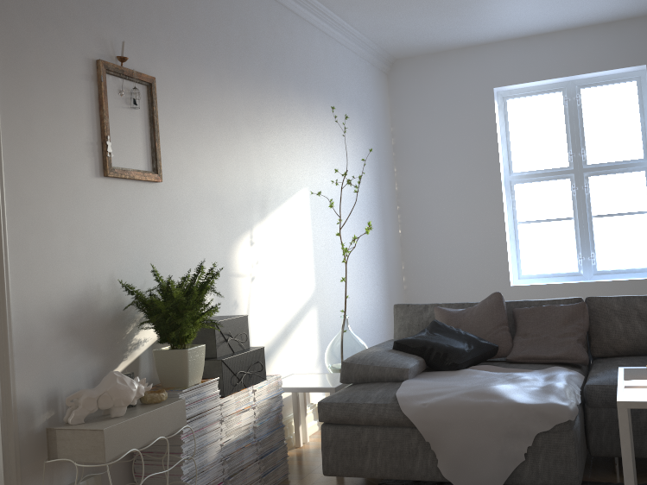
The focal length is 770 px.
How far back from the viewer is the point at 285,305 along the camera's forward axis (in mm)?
4514

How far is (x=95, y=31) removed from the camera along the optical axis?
9.86ft

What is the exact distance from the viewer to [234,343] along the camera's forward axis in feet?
11.4

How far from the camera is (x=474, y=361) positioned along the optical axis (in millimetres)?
3895

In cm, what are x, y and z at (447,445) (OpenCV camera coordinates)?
(51, 84, 319)

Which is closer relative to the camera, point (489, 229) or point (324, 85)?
point (324, 85)

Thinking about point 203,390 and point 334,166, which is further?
point 334,166

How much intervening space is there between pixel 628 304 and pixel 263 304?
1958 mm

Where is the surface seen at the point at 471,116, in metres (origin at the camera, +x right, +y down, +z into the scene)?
(1.29, -1.11, 6.72)

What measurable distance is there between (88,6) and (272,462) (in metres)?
2.18

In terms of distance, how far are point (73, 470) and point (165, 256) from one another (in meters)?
1.01

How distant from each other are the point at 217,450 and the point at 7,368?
103 centimetres

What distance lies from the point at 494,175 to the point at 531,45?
3.74ft

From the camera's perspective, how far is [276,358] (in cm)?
435

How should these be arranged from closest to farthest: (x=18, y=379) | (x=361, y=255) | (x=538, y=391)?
(x=18, y=379)
(x=538, y=391)
(x=361, y=255)

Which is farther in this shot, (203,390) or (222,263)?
(222,263)

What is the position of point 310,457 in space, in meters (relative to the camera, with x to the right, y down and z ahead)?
(-0.07, 1.15, 4.10)

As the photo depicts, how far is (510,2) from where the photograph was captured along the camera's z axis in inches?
218

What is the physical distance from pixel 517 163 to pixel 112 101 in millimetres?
4547

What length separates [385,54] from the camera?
6.67 metres

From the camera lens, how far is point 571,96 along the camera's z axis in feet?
21.7

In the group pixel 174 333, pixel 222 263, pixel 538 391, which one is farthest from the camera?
pixel 222 263

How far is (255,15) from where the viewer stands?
14.5 feet
